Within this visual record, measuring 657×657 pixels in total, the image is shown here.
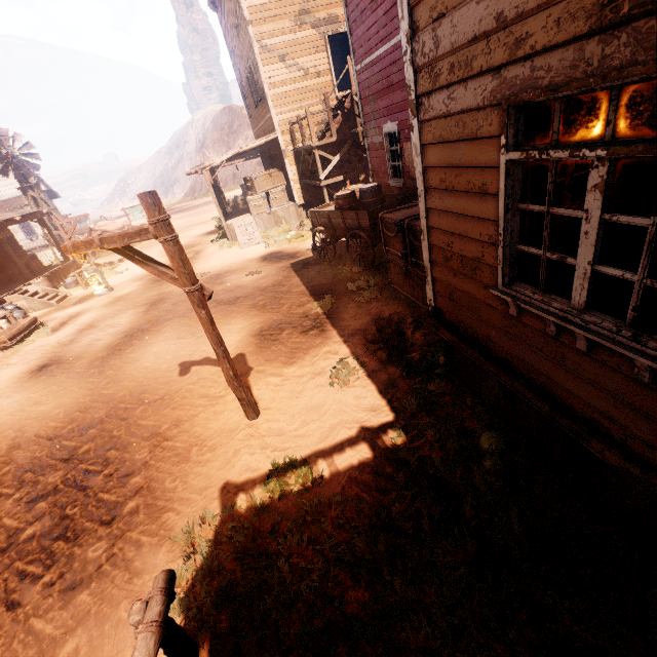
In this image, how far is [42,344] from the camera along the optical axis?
1052 centimetres

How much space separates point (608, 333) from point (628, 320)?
0.42 ft

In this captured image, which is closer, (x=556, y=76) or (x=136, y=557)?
(x=556, y=76)

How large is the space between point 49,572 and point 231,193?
160 feet

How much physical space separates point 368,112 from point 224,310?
774 cm

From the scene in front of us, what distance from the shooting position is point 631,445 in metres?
2.32

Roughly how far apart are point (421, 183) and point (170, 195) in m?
75.6

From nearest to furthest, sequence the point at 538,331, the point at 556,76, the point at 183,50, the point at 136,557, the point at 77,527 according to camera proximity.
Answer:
the point at 556,76, the point at 538,331, the point at 136,557, the point at 77,527, the point at 183,50

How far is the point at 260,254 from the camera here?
45.1 ft

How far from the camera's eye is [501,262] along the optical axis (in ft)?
9.39

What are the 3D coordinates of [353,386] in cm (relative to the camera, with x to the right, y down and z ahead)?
(40, 92, 523)

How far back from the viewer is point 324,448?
169 inches

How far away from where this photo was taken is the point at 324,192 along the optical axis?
13.5 meters

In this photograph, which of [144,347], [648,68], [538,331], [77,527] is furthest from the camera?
[144,347]

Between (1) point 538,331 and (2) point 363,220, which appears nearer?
(1) point 538,331

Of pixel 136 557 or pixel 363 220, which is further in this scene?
pixel 363 220

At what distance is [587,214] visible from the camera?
2.09m

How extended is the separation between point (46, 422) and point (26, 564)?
11.2ft

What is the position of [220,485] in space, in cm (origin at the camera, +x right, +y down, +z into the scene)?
(-139, 201, 422)

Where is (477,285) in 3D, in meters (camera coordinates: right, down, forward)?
(1.53, -0.44, 3.37)

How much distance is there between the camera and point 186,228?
2619 cm

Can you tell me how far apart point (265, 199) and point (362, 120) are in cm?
697

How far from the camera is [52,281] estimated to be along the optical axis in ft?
56.4
